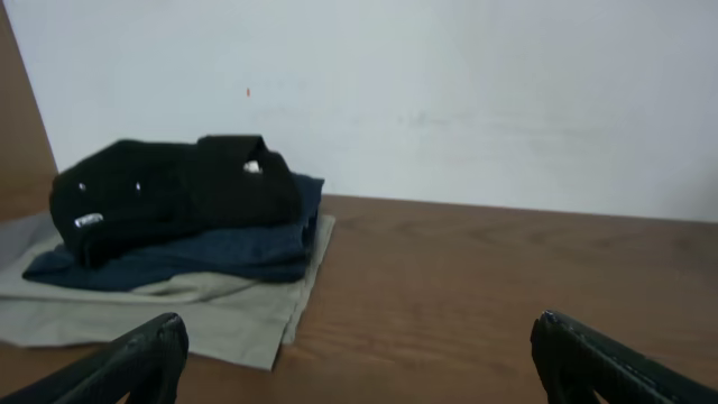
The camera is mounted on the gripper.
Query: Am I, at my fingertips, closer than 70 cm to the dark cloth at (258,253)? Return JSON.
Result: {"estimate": true}
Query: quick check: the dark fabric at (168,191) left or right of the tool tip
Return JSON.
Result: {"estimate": "left"}
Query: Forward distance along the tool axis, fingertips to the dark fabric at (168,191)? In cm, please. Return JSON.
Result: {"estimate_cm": 27.2}
